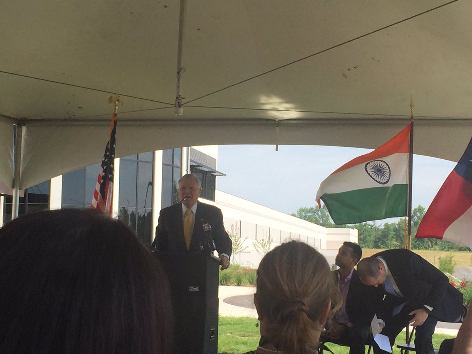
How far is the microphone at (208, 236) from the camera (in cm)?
388.3
